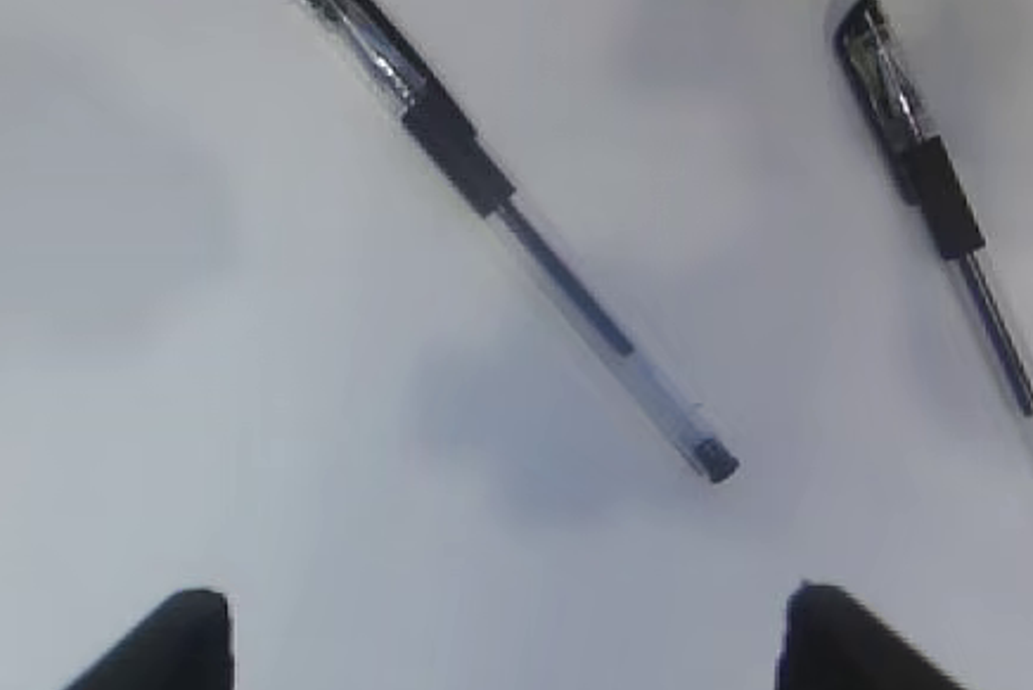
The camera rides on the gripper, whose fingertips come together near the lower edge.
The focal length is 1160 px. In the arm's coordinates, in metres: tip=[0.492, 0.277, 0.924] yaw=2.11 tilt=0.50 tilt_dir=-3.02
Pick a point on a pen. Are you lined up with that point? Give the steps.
Pen: pixel (347, 10)
Going straight down, the gripper lands at: (360, 557)
Gap right in the image ≈ -0.006 m
Gap up in the image ≈ 0.122 m
Image right, in the arm's axes = (cos(yaw), sin(yaw)) = (cos(2.11), sin(2.11)) = (-0.513, 0.858)
Image up, in the arm's axes = (-sin(yaw), cos(yaw)) = (-0.858, -0.513)
Move = gap right * image right + gap up * image up = -0.006 * (-0.513, 0.858) + 0.122 * (-0.858, -0.513) = (-0.102, -0.068) m
Target = tip + move = (0.492, 0.277) + (-0.102, -0.068) = (0.390, 0.209) m
Length of the move = sqrt((-0.102)^2 + (-0.068)^2) = 0.123 m
Lined up (within 0.02 m)? 0.123 >= 0.02, so no
